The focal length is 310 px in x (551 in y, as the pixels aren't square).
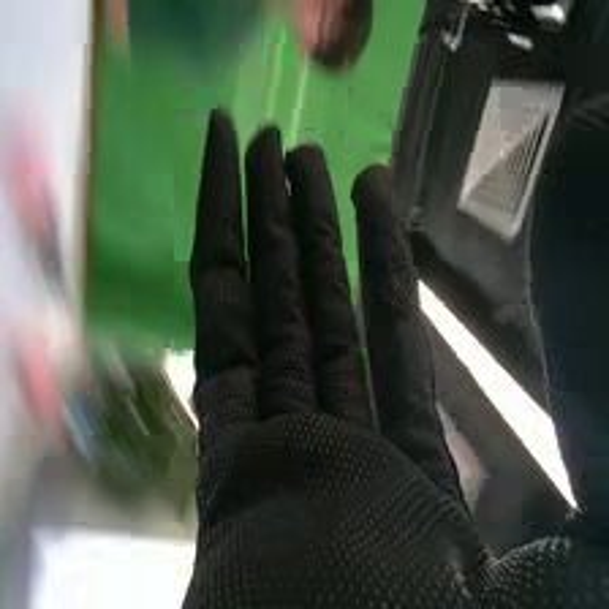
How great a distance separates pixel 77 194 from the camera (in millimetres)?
344

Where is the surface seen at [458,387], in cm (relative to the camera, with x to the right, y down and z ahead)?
(96.0, 30.4, 195.1)

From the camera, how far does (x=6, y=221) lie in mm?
222

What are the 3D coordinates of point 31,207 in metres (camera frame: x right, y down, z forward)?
(-0.228, -0.044, 0.252)

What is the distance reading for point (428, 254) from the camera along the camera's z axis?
88.15 inches

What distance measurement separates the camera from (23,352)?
0.865ft

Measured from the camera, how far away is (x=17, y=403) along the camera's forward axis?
0.264 meters

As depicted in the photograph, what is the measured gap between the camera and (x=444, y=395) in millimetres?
2021

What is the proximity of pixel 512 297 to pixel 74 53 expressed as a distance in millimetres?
1999

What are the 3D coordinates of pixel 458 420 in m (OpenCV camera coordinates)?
(0.951, 0.417, 1.933)

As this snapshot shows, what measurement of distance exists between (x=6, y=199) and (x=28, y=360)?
0.315 feet

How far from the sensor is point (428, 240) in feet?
7.382

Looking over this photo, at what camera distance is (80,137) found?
0.335 meters

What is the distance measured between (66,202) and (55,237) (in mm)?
27

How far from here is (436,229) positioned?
86.50 inches
